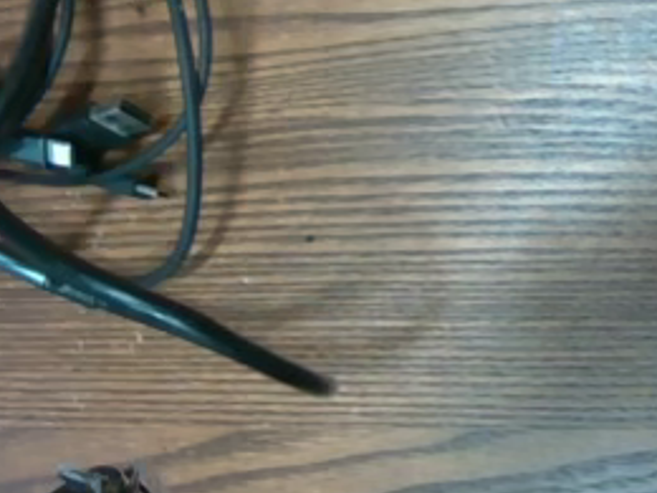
<question>Work out whether point [36, 431] or point [324, 284] is the more distant one.</question>
<answer>point [36, 431]</answer>
<question>what is distance of point [617, 11] to the camera
Measure in inches. A rough figure will do.</question>
<answer>around 8 inches</answer>
<question>Depth estimate for point [468, 393], please. Measure in inches. A rough figure will do.</question>
<answer>around 9 inches</answer>
<question>Tell me the distance from the viewpoint to point [185, 29]. Measure in inches. A rough figure will do.</question>
<answer>around 10 inches</answer>
<question>I'd like the distance from the camera to point [352, 484]. Measure in inches. A rough figure will do.</question>
<answer>around 10 inches</answer>
<question>Estimate depth: point [458, 200]. Measure in inches. A rough figure will do.</question>
<answer>around 9 inches</answer>
